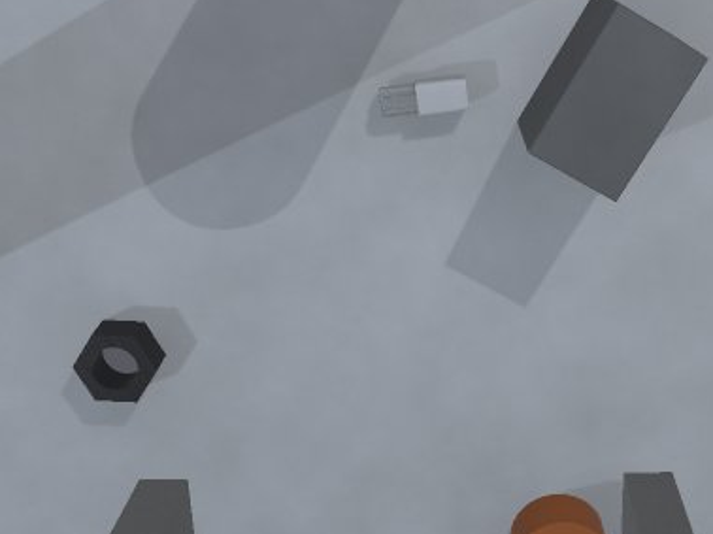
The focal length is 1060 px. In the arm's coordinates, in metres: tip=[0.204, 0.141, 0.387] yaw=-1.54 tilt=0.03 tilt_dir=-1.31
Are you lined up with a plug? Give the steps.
Plug: at (425, 97)
Where the gripper would land: (425, 108)
Error right in the picture ~ 0.000 m
Error up in the picture ~ 0.005 m
Picture right, in the arm's axes = (cos(yaw), sin(yaw)) = (cos(-1.54), sin(-1.54)) = (0.031, -1.000)
Picture up, in the arm's axes = (-sin(yaw), cos(yaw)) = (1.000, 0.031)
Move = error right * picture right + error up * picture up = 0.000 * (0.031, -1.000) + 0.005 * (1.000, 0.031) = (0.005, 0.000) m
Target = tip + move = (0.204, 0.141) + (0.005, 0.000) = (0.209, 0.141) m
Length of the move = sqrt(0.005**2 + 0.000**2) = 0.005 m
Lined up (within 0.02 m)? 0.005 < 0.02, so yes
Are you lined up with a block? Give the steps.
Block: at (608, 95)
Where the gripper would land: (425, 108)
Error right in the picture ~ 0.068 m
Error up in the picture ~ 0.013 m
Picture right, in the arm's axes = (cos(yaw), sin(yaw)) = (cos(-1.54), sin(-1.54)) = (0.031, -1.000)
Picture up, in the arm's axes = (-sin(yaw), cos(yaw)) = (1.000, 0.031)
Move = error right * picture right + error up * picture up = 0.068 * (0.031, -1.000) + 0.013 * (1.000, 0.031) = (0.015, -0.068) m
Target = tip + move = (0.204, 0.141) + (0.015, -0.068) = (0.219, 0.073) m
Length of the move = sqrt(0.015**2 + (-0.068)**2) = 0.070 m
Lined up (within 0.02 m)? 0.070 >= 0.02, so no
